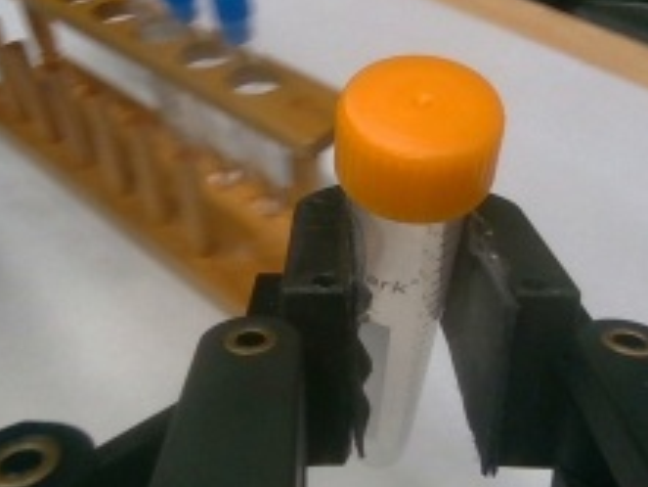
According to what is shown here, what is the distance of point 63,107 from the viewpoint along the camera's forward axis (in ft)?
0.981

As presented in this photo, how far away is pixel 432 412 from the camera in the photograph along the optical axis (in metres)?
0.250

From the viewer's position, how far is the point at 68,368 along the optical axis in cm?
26.2

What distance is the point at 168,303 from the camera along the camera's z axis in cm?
28.5

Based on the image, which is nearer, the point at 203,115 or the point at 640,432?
the point at 640,432

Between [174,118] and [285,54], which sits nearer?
[174,118]

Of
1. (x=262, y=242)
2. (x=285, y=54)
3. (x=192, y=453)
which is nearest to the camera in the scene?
(x=192, y=453)

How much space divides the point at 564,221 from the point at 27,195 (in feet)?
0.912

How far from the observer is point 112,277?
295mm

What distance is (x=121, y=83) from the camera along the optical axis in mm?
405

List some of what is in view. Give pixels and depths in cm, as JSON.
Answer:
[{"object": "wooden rack", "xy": [159, 77], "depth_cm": 27.1}, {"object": "orange cap", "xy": [417, 136], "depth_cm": 6.1}]

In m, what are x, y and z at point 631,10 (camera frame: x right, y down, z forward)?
(0.905, -0.685, 1.809)

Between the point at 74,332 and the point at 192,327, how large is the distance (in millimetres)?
49

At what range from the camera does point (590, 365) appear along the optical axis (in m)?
0.066

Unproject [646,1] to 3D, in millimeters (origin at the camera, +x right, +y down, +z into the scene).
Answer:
(970, -728, 1848)

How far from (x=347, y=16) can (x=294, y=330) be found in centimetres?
44.3

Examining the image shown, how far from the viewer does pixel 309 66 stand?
42.6 centimetres

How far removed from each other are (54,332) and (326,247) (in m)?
0.226
